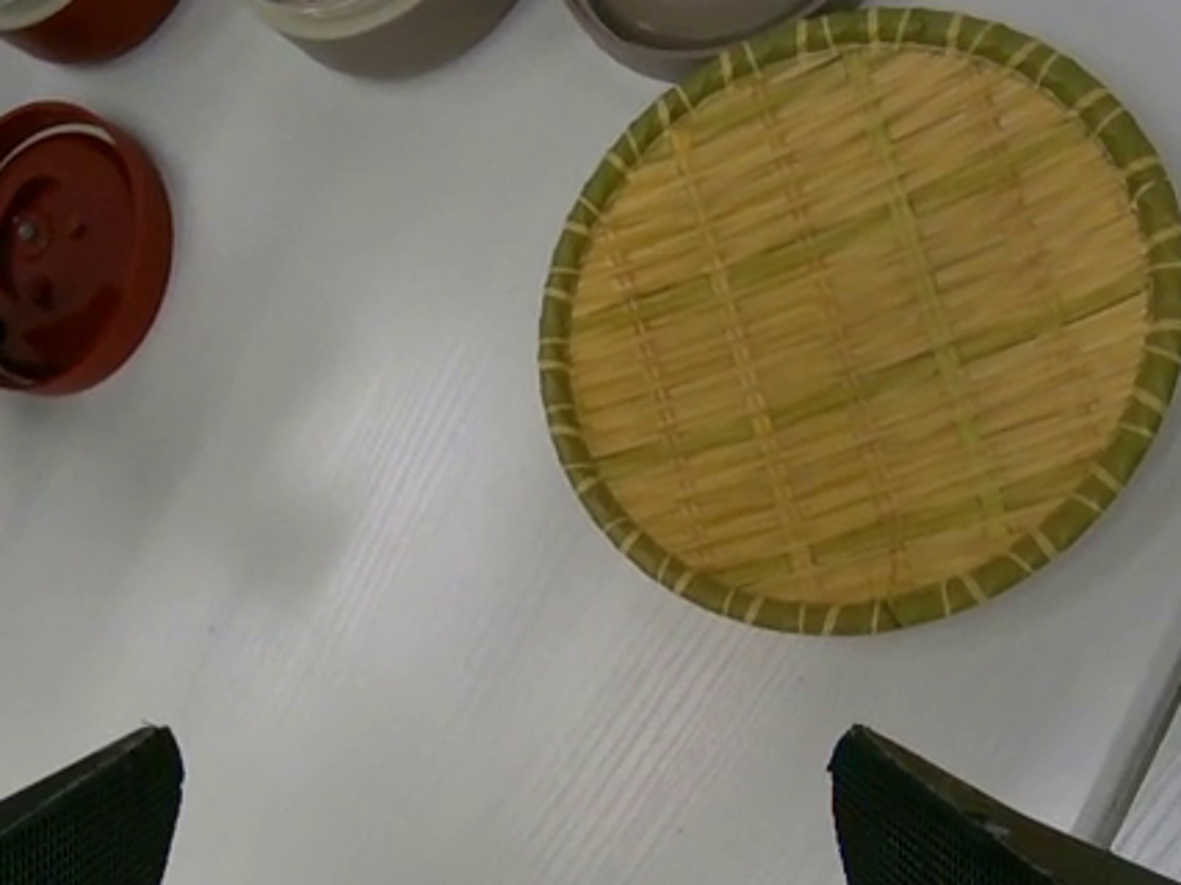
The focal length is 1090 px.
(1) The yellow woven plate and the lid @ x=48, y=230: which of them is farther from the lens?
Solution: The lid is the more distant one.
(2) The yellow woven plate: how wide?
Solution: About 7.0 inches, judging by the image.
